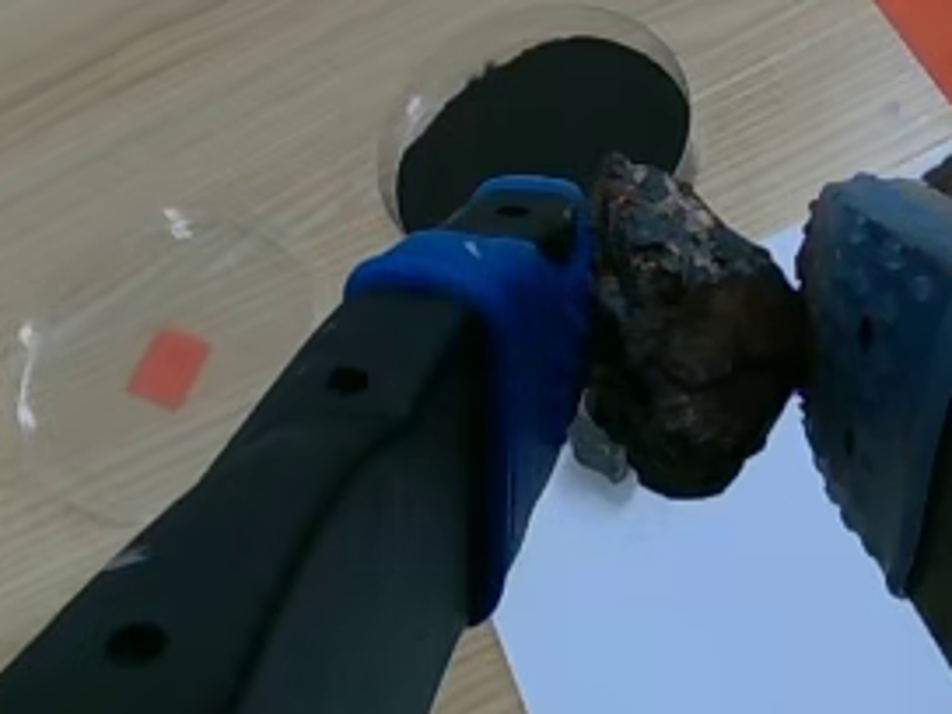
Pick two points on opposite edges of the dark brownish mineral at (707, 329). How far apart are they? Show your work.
Physical size: about 2.2 cm
Endpoints: (593, 324), (806, 334)
Size in the image = sqrt((806 - 593)^2 + (334 - 324)^2) = 213 px
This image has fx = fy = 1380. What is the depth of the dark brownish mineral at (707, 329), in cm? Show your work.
Depth = focal length * physical size / size in the image = 1380 * 2.2 / 213 = 14.3 cm
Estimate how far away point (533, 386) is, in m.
0.128
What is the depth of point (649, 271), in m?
0.142
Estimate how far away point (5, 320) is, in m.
0.396
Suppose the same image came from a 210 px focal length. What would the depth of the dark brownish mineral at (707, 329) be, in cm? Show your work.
Depth = focal length * physical size / size in the image = 210 * 2.2 / 213 = 2.2 cm
